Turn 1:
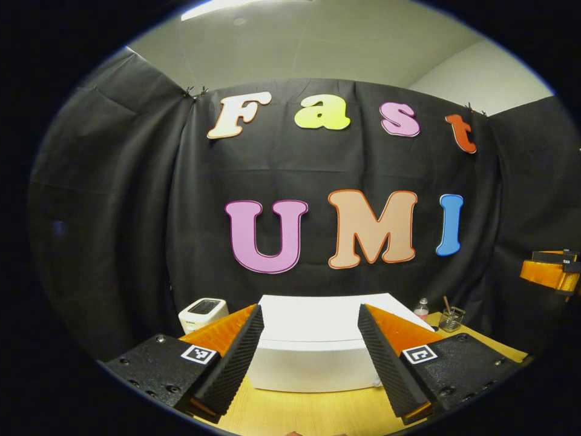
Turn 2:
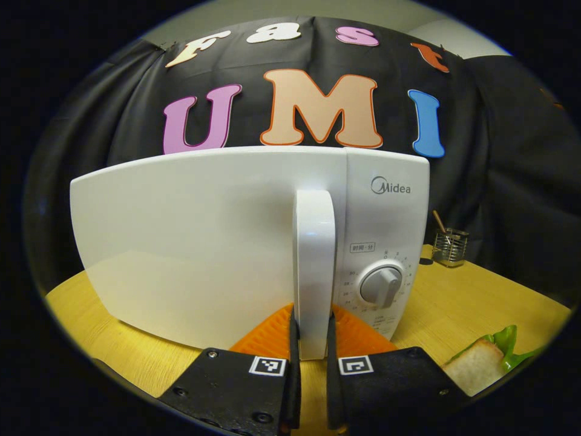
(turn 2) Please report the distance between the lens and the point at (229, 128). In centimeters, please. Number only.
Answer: 45.7
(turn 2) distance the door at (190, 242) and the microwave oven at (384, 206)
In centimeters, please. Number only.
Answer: 13.5
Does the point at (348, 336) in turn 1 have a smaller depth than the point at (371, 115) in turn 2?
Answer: Yes
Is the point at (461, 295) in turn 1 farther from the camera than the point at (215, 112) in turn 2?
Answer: Yes
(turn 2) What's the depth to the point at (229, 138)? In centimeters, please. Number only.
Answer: 46.3
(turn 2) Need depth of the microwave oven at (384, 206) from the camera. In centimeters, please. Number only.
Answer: 11.7
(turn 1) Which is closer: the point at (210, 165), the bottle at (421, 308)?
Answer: bottle at (421, 308)
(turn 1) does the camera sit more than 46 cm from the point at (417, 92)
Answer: Yes
